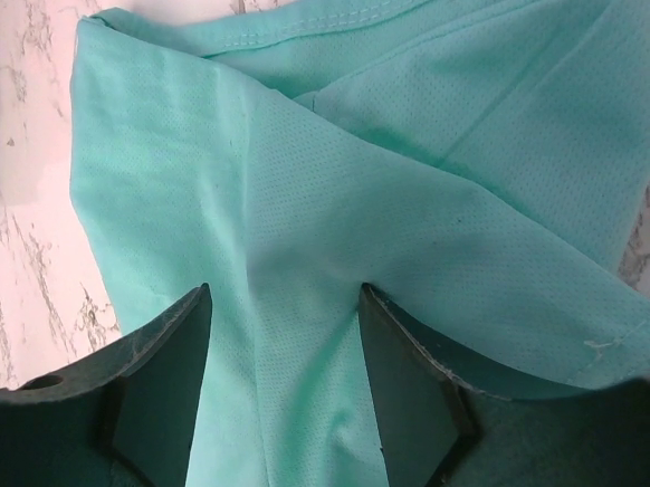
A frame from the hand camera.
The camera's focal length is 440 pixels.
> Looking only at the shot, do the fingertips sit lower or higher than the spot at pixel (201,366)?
Higher
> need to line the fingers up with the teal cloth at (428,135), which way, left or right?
Right
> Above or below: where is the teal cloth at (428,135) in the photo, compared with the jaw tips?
Above
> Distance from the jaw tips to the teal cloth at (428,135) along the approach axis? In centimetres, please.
2.4 centimetres
